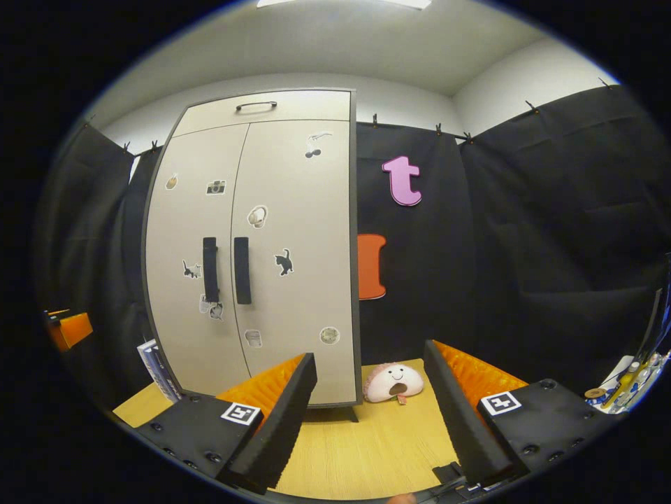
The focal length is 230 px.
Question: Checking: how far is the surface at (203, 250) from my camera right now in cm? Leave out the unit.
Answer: 47.8

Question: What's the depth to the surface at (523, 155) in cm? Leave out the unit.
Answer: 61.2

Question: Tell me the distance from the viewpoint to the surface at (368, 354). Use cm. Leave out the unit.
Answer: 103.0

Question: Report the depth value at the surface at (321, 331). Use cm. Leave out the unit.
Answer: 52.1

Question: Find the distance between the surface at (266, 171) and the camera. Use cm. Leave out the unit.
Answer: 52.4

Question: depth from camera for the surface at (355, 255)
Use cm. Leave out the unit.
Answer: 52.6

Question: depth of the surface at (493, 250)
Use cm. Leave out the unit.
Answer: 86.3

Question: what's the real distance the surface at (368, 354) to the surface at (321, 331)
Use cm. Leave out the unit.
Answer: 66.1

